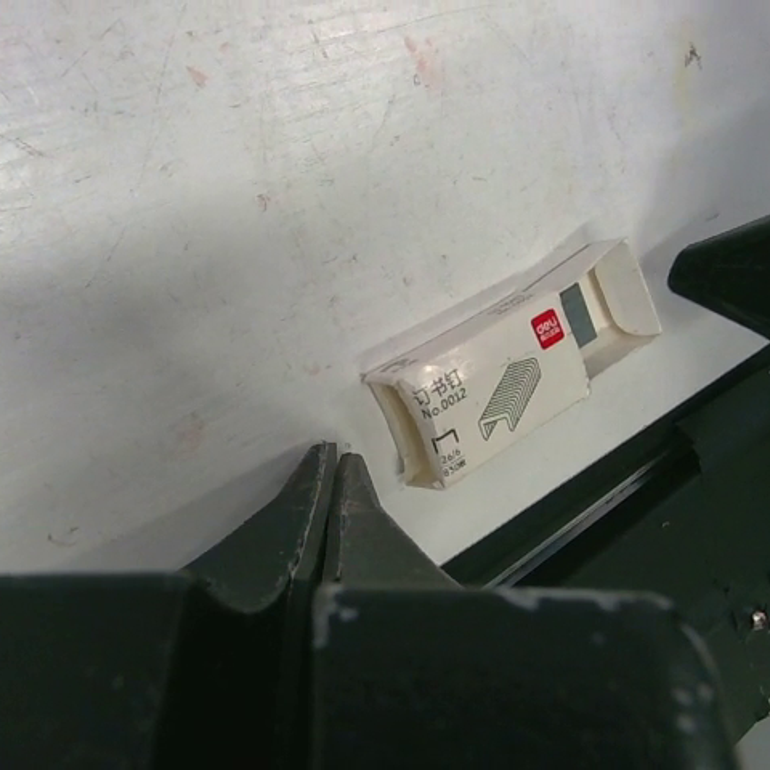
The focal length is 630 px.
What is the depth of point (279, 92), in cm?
13.3
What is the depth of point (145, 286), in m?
0.127
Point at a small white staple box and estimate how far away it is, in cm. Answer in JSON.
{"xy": [498, 376], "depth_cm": 15.0}
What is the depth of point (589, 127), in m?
0.176
